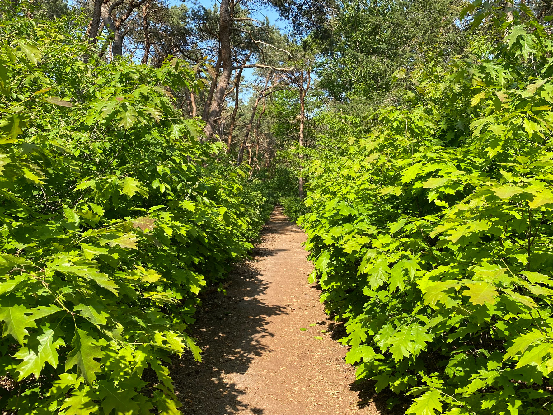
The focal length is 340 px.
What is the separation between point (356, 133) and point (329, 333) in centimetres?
1122

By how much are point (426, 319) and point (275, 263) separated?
27.6ft

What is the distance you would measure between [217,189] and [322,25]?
984 centimetres

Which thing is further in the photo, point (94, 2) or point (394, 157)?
point (94, 2)

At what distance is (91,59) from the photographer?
4576mm

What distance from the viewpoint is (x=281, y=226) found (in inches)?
806

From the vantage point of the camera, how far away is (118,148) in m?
3.60

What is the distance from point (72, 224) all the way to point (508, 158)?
11.2 feet

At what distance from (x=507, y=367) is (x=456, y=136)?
324cm

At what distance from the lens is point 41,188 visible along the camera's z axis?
2.60m

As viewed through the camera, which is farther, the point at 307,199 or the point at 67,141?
the point at 307,199

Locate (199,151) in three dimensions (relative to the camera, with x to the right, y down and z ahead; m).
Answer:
(-0.98, -0.71, 4.37)

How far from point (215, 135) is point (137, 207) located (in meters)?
2.51

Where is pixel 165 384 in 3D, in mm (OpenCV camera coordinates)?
(-666, 1065, 2071)

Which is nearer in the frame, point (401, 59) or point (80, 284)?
point (80, 284)

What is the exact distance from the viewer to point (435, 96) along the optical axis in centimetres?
488

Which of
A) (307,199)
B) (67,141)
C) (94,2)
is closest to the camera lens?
(67,141)

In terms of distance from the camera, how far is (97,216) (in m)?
2.25

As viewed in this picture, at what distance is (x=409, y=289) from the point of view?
2.63 metres

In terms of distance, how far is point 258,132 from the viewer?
132 feet

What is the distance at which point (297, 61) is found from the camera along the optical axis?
18915 millimetres

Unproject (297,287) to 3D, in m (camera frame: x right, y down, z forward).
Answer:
(0.52, 1.98, 8.54)

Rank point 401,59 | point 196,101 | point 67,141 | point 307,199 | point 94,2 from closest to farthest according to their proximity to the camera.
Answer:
point 67,141
point 307,199
point 94,2
point 401,59
point 196,101
